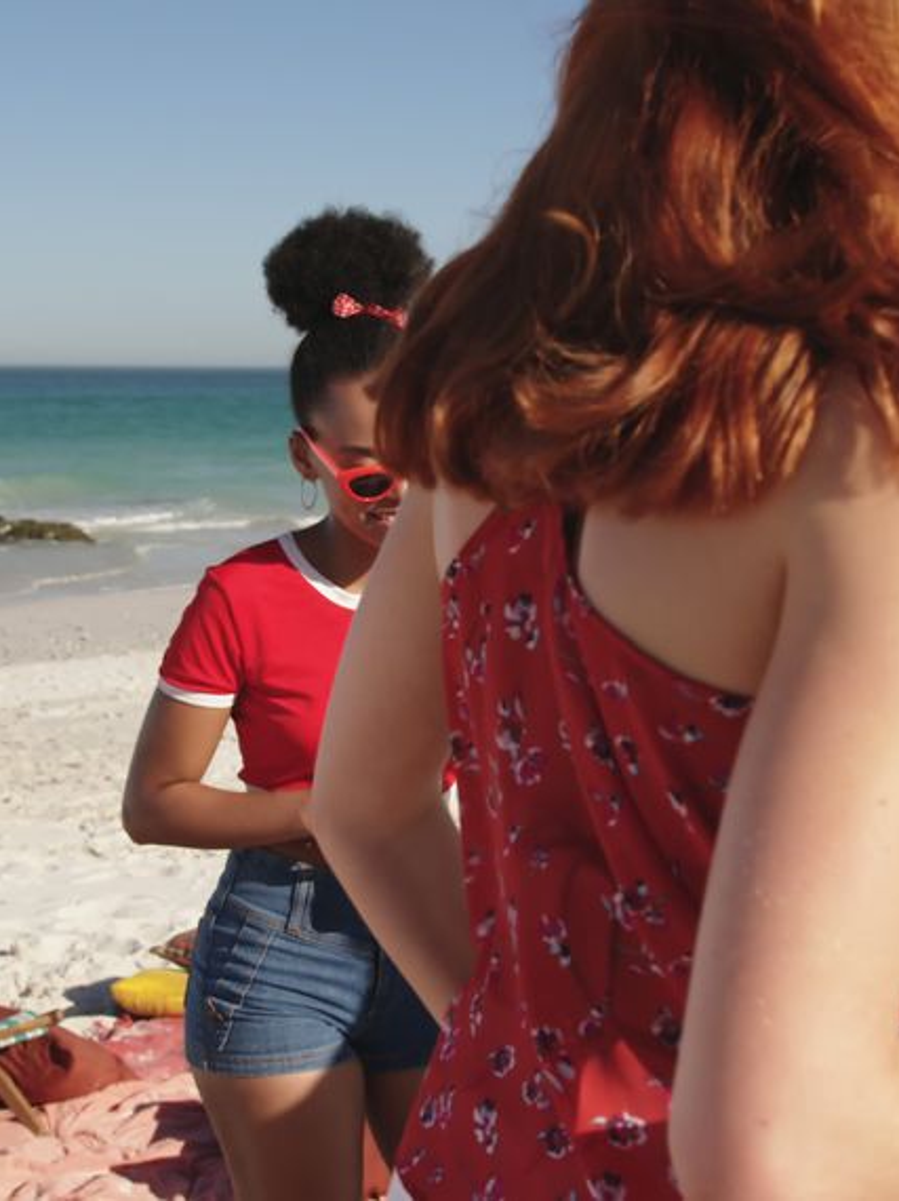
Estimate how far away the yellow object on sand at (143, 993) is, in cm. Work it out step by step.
Endpoints: (108, 993), (186, 993)
Actual span ≈ 26.2 cm
Span in pixels = 186 − 108 = 78 px
Focal length ≈ 1720 px
Depth = focal length × actual span ÷ span in pixels = 1720 × 26.2 ÷ 78 = 577.7 cm
